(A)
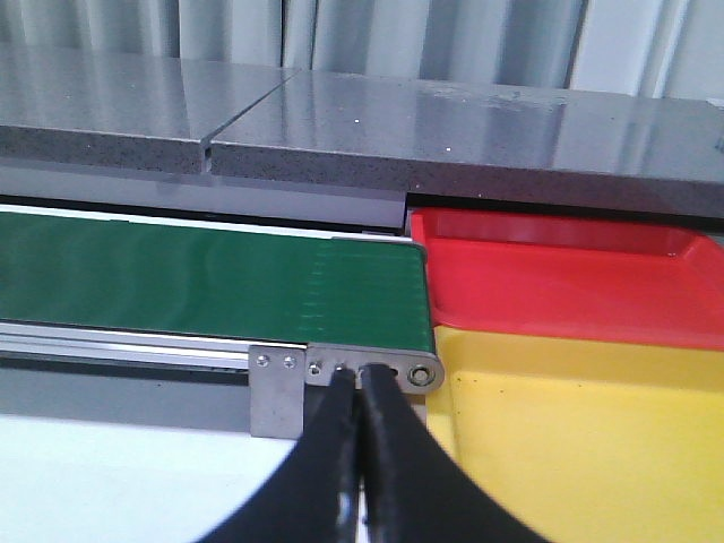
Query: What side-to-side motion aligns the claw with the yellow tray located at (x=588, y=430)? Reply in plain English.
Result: Should be 14.7 cm to the right.
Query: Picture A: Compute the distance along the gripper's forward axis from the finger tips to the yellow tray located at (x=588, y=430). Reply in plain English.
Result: About 20.9 cm along the axis.
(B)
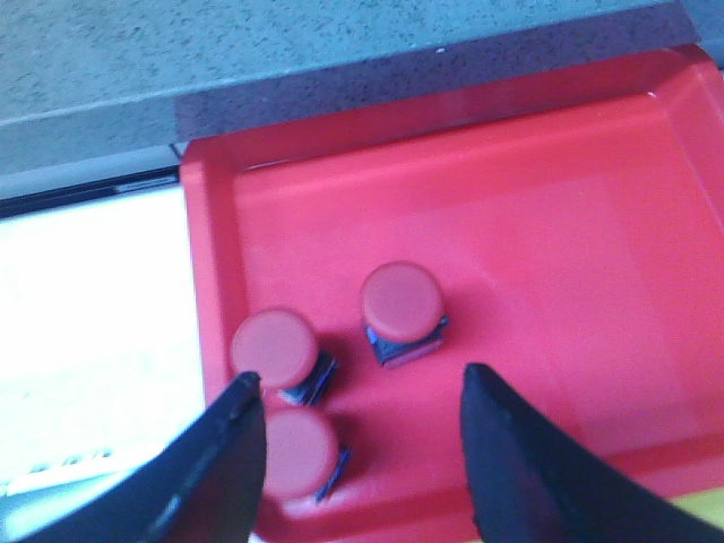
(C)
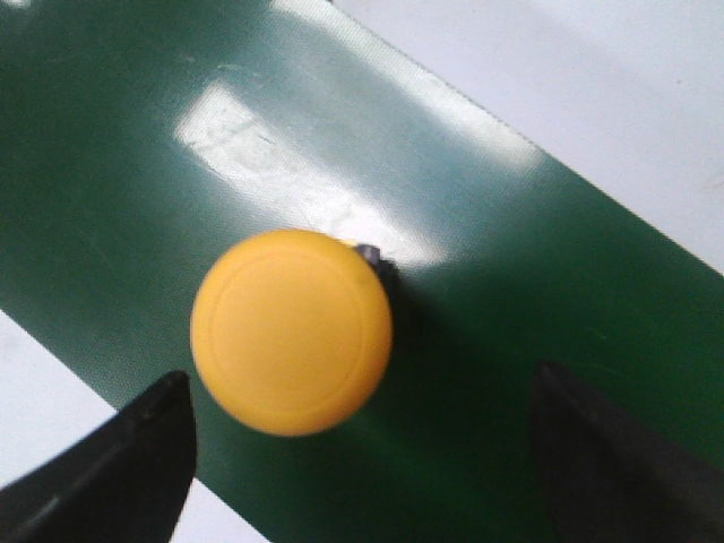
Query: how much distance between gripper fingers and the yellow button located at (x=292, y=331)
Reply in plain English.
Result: Distance is 2.6 cm.
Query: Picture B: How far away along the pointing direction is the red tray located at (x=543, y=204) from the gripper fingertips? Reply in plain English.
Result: 23.6 cm.
